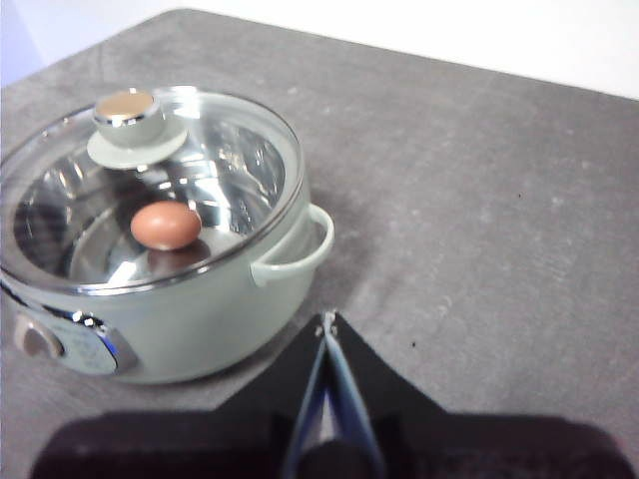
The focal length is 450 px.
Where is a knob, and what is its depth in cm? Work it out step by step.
Position in the image: (34, 338)
Opposite edges: (15, 326), (59, 355)
Span in pixels = √((59 - 15)² + (355 - 326)²) = 53 px
True span ≈ 3.4 cm
Depth = focal length × true span / span in pixels = 450 × 3.4 / 53 = 28.9 cm
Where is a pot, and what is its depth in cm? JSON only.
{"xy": [123, 309], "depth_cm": 28.1}
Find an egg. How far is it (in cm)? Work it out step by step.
Position in the image: (165, 225)
Opposite edges: (166, 201), (166, 249)
Span in pixels = 249 - 201 = 48 px
True span ≈ 4.3 cm
Depth = focal length × true span / span in pixels = 450 × 4.3 / 48 = 40.3 cm
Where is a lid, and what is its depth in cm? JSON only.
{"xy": [212, 152], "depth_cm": 42.7}
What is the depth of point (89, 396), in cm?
36.9
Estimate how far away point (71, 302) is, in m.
0.28
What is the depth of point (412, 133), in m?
0.61
